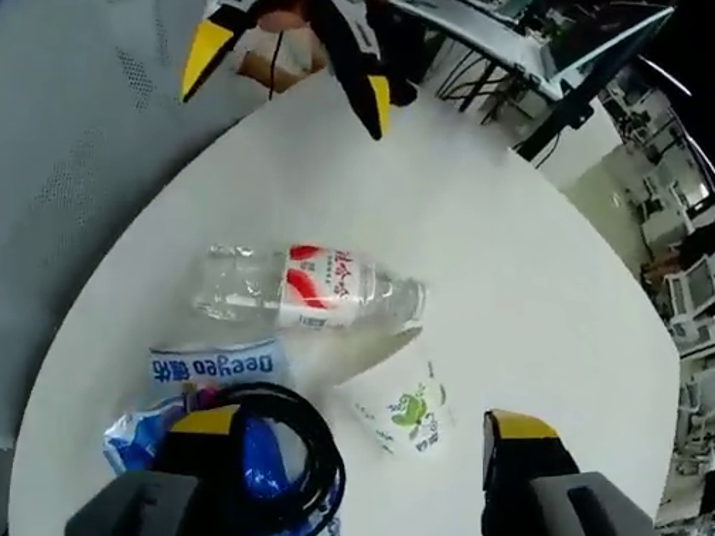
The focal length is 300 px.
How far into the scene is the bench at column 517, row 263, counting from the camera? 32.3 centimeters or so.
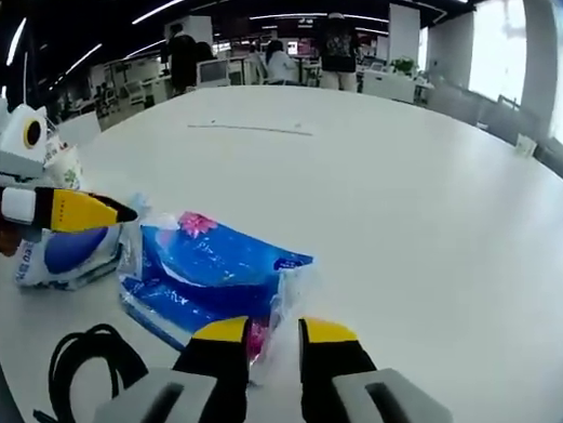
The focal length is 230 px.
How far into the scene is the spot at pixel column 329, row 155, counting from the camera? 33.2 centimeters or so.
